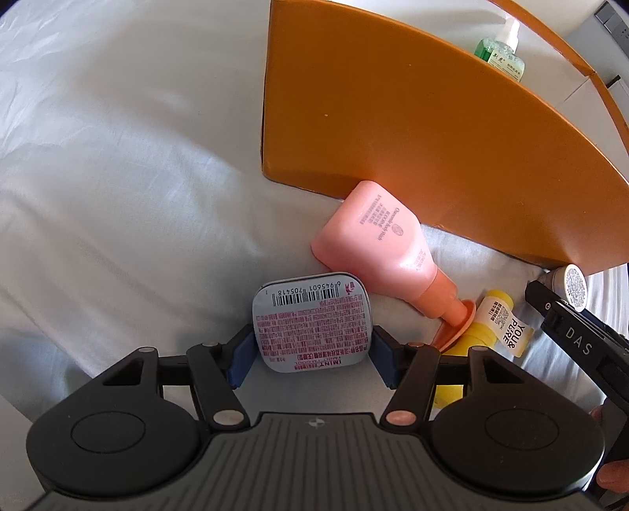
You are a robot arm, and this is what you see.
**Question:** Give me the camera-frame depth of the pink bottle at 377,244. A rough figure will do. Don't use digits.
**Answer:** thirteen centimetres

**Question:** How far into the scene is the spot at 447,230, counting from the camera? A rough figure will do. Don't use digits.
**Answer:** seventeen centimetres

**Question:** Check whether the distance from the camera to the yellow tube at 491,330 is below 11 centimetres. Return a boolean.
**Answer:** false

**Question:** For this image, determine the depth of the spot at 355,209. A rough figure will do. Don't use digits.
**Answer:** thirteen centimetres

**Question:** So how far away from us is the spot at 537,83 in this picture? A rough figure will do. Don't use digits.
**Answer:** twenty-one centimetres

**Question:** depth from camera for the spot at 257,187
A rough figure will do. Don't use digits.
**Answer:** sixteen centimetres

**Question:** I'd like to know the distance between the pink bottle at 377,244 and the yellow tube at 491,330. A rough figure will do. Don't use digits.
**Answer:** nine centimetres

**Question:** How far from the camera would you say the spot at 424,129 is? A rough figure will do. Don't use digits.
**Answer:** ten centimetres

